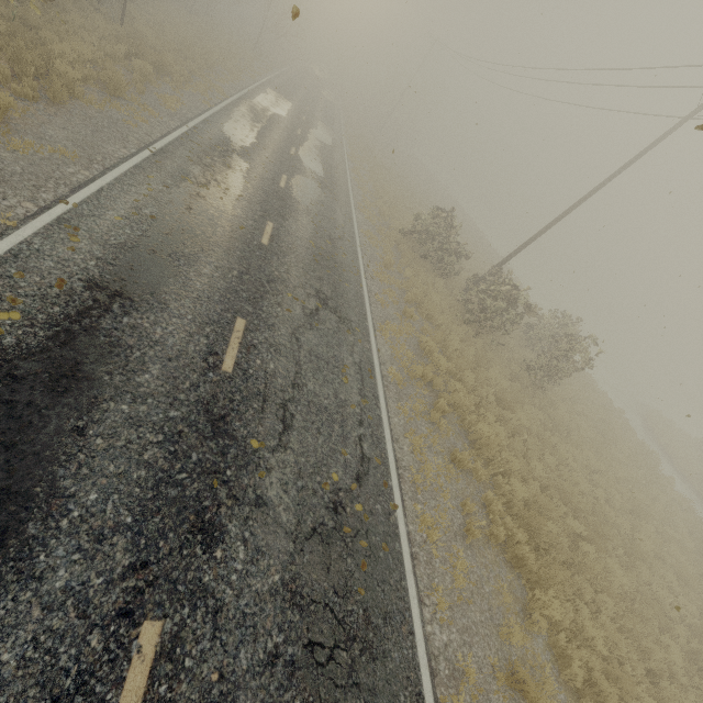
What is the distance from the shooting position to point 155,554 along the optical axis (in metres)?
3.83

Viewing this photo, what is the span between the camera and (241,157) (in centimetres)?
1311

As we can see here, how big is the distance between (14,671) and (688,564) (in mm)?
17235

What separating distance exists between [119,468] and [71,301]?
9.30 ft

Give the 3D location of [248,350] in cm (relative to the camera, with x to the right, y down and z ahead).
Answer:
(-195, -1, 668)

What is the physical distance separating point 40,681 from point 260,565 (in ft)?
6.78

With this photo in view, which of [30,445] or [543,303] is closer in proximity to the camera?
[30,445]

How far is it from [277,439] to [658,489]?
17732 mm

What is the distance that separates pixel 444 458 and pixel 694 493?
22907mm

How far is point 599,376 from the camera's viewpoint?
28672 mm

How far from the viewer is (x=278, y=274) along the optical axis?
914cm

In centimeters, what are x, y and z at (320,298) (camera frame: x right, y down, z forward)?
(-86, -146, 962)

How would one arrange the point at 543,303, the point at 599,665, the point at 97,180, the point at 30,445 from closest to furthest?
the point at 30,445, the point at 599,665, the point at 97,180, the point at 543,303

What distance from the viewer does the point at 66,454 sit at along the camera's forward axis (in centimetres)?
397

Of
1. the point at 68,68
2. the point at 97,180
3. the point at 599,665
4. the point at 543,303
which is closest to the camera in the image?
the point at 599,665

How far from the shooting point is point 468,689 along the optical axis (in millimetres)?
5137

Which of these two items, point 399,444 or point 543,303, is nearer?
point 399,444

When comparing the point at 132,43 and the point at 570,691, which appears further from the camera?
the point at 132,43

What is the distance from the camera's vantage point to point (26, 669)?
9.38 ft
